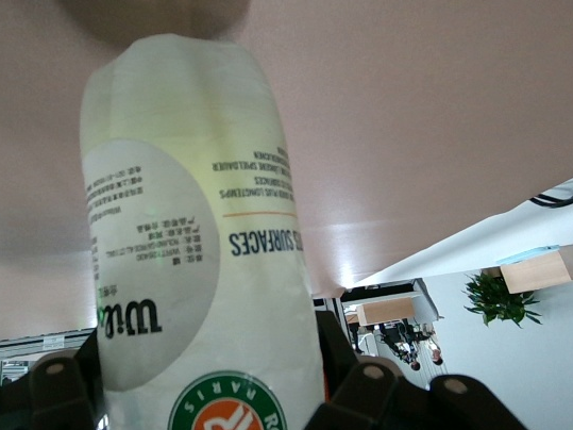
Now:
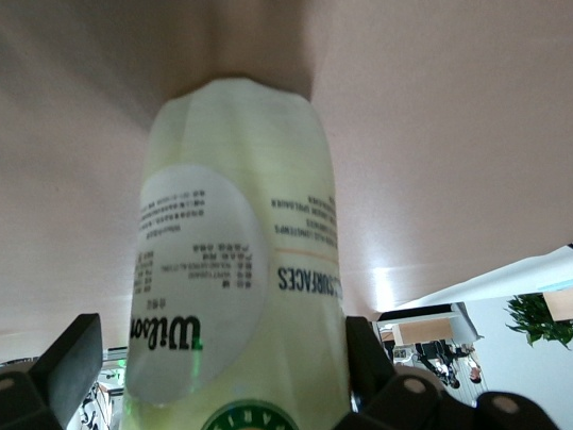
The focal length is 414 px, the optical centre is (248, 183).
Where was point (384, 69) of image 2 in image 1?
out of view
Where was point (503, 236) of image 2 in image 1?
[468, 184]
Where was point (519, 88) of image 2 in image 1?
out of view
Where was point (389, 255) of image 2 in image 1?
[351, 205]
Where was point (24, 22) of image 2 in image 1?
out of view
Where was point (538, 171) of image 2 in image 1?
[511, 81]
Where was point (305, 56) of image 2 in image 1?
out of view
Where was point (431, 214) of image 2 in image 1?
[394, 143]
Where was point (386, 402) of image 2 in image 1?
on the gripper
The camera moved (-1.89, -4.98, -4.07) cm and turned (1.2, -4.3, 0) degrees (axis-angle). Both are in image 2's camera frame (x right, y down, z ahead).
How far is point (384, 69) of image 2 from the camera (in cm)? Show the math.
Same point in image 1: out of view, so can't triangulate
Depth by eye ≈ 16.0 cm
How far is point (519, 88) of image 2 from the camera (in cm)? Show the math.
Same point in image 1: out of view, so can't triangulate
Depth by eye ≈ 18.2 cm
